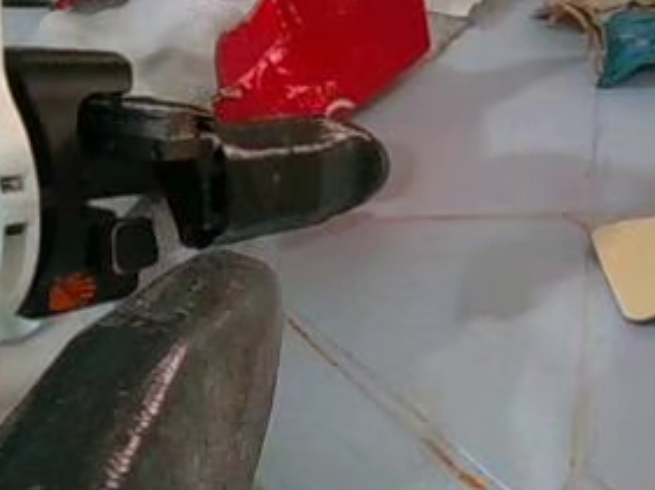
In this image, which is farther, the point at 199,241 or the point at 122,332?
the point at 199,241

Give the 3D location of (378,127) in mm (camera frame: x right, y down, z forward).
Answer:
(18, -41, 329)

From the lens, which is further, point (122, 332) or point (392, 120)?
point (392, 120)

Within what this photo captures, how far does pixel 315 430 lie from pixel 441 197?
0.330 ft

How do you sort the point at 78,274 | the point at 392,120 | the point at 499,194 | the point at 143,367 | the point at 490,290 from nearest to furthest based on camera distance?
the point at 143,367 < the point at 78,274 < the point at 490,290 < the point at 499,194 < the point at 392,120

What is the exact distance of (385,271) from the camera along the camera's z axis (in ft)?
0.850

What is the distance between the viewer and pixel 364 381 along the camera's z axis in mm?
224

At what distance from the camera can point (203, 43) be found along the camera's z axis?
37.1cm

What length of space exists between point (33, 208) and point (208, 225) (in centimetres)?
4.3

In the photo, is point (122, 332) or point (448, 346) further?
point (448, 346)

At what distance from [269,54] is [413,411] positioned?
13.2 centimetres

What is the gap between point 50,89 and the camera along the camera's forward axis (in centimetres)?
21.0

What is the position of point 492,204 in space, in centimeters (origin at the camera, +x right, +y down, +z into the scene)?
(5.0, -1.2, 28.2)

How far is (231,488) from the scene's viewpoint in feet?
0.289

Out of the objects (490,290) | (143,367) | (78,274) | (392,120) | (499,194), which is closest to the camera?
(143,367)

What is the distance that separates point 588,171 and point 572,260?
0.049 metres

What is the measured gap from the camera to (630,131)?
0.310 m

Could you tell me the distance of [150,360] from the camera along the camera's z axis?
0.249 feet

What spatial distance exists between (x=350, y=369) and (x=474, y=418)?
0.033 metres

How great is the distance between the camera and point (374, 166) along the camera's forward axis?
0.916ft

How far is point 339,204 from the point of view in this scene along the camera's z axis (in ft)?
0.884

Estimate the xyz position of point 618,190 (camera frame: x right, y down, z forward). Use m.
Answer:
(0.090, -0.017, 0.282)

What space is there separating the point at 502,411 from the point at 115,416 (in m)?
0.155
